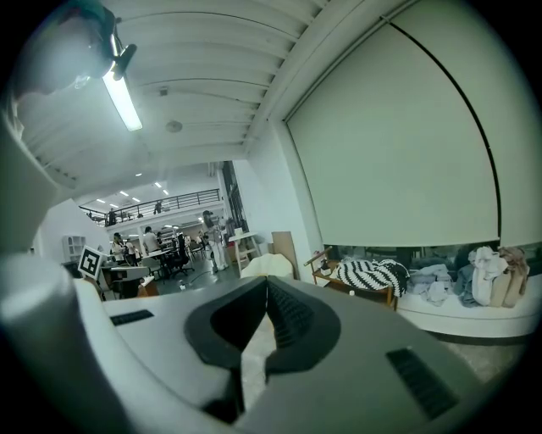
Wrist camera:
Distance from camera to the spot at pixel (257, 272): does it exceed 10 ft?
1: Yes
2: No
2
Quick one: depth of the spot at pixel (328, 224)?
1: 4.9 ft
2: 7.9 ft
1
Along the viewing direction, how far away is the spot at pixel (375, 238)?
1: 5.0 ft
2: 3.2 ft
2
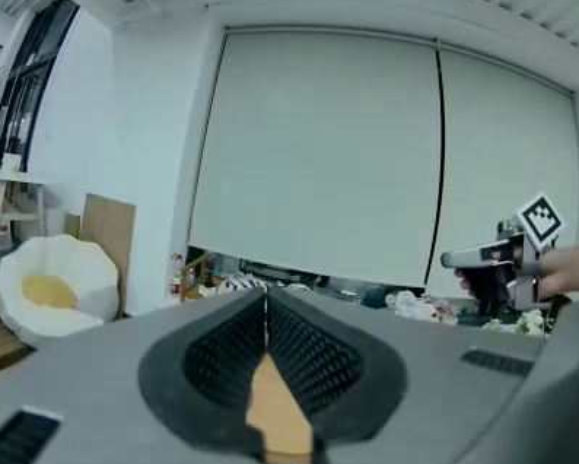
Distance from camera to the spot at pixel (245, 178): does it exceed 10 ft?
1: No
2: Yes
1
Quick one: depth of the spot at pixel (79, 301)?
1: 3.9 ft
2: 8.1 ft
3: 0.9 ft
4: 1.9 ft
1
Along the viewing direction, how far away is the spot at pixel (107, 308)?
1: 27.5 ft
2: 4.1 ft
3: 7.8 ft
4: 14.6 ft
2
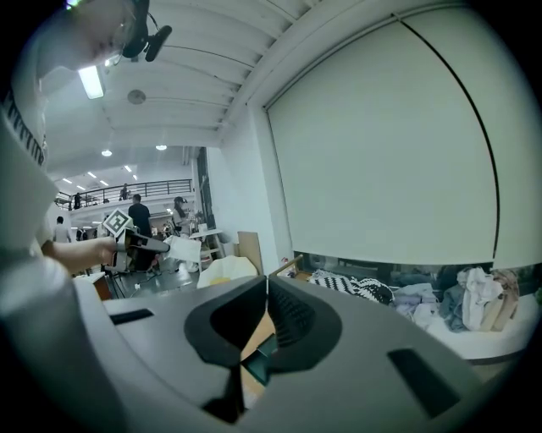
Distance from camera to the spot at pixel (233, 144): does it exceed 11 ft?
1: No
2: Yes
1
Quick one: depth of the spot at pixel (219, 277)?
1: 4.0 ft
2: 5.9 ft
2
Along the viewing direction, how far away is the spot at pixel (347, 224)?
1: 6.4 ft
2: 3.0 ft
2
